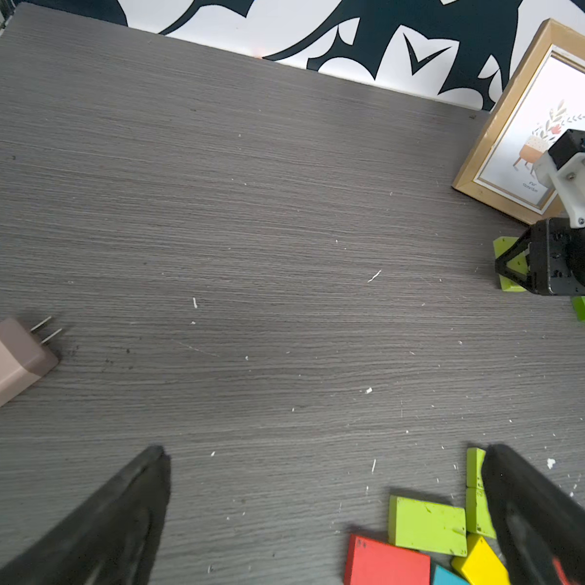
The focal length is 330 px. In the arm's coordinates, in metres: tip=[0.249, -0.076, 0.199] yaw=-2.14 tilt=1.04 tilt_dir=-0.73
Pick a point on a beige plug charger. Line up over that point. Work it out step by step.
Beige plug charger: at (5, 360)
Going straight down, the gripper lands at: (259, 483)
Error right in the image ≈ -0.179 m
Error up in the image ≈ 0.066 m
Image right, in the arm's axes = (cos(yaw), sin(yaw)) = (cos(-2.14), sin(-2.14)) = (-0.539, -0.842)
Image up, in the arm's axes = (-sin(yaw), cos(yaw)) = (0.842, -0.539)
Move = error right × image right + error up × image up = -0.179 × (-0.539, -0.842) + 0.066 × (0.842, -0.539) = (0.152, 0.115) m
Goal = tip + move = (0.249, -0.076) + (0.152, 0.115) = (0.401, 0.039) m
Distance to move = √(0.152² + 0.115²) = 0.191 m
Already lined up (within 0.02 m)? 0.191 ≥ 0.02, so no
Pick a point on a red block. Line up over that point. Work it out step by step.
Red block: at (381, 563)
Going straight down, the gripper lands at: (259, 483)
Error right in the image ≈ 0.089 m
Error up in the image ≈ -0.046 m
Image right, in the arm's axes = (cos(yaw), sin(yaw)) = (cos(-2.14), sin(-2.14)) = (-0.539, -0.842)
Image up, in the arm's axes = (-sin(yaw), cos(yaw)) = (0.842, -0.539)
Move = error right × image right + error up × image up = 0.089 × (-0.539, -0.842) + (-0.046) × (0.842, -0.539) = (-0.087, -0.050) m
Goal = tip + move = (0.249, -0.076) + (-0.087, -0.050) = (0.162, -0.126) m
Distance to move = √((-0.087)² + (-0.050)²) = 0.100 m
Already lined up (within 0.02 m)? 0.100 ≥ 0.02, so no
